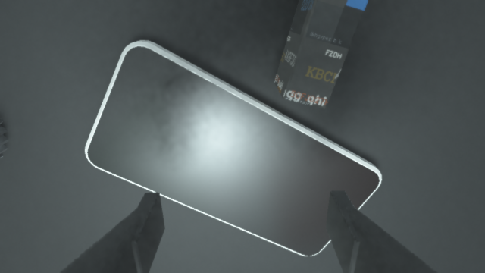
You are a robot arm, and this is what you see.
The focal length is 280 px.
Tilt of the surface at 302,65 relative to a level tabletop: 0°
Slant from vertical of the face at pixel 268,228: 90°
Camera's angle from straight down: 24°
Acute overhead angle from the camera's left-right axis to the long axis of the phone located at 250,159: 30°
